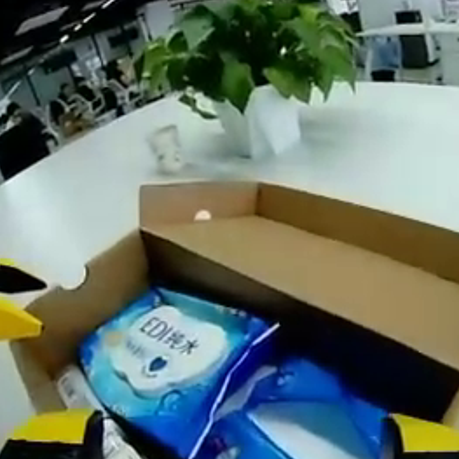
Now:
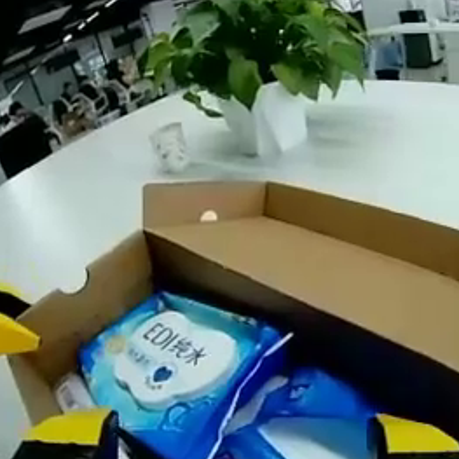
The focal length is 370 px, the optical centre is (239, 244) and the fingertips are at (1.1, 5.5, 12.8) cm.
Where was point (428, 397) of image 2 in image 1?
[406, 382]
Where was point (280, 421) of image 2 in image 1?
[268, 406]
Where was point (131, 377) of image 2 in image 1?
[129, 368]
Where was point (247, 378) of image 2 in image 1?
[236, 366]
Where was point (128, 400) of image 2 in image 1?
[125, 389]
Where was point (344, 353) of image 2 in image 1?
[328, 343]
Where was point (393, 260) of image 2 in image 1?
[379, 257]
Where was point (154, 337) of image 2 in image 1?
[150, 330]
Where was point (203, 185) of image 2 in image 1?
[197, 186]
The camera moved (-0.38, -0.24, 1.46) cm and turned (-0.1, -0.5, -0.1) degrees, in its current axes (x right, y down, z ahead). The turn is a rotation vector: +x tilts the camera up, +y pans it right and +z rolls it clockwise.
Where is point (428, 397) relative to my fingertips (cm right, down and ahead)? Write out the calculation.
Match in image 1: (406, 382)
Lens distortion: too large to triangulate
Depth by eye: about 14.3 cm
Right of the camera: about 8.7 cm
Down from the camera: about 7.0 cm
From the fingertips = (right, down, depth) - fingertips = (8.7, 7.0, 14.3) - (1.1, 5.5, 12.8) = (7.6, 1.5, 1.5) cm
Between the fingers? no
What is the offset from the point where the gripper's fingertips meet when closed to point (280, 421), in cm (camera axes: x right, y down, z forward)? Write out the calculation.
Match in image 1: (268, 406)
Lens distortion: too large to triangulate
Depth by eye: about 17.0 cm
Right of the camera: about 2.1 cm
Down from the camera: about 8.9 cm
From the fingertips = (right, down, depth) - fingertips = (2.1, 8.9, 17.0) - (1.1, 5.5, 12.8) = (1.0, 3.4, 4.2) cm
Between the fingers? no
